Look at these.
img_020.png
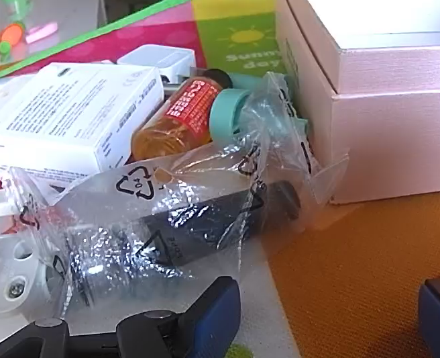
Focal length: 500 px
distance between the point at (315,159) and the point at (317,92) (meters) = 0.030
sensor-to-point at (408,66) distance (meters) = 0.177
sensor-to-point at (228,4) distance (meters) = 0.426
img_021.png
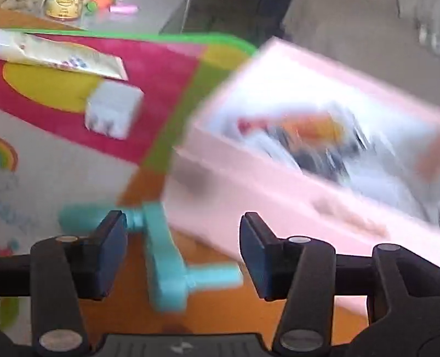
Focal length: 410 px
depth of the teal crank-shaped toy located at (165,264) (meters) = 0.183
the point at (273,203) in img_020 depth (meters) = 0.182
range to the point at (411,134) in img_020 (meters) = 0.190
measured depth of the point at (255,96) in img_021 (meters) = 0.369
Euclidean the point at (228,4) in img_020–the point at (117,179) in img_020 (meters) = 0.299
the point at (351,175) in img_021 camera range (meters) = 0.287
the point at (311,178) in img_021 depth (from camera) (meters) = 0.196
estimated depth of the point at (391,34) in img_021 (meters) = 1.215
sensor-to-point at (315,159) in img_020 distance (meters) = 0.198
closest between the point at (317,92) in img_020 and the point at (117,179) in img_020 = point at (117,179) in img_020
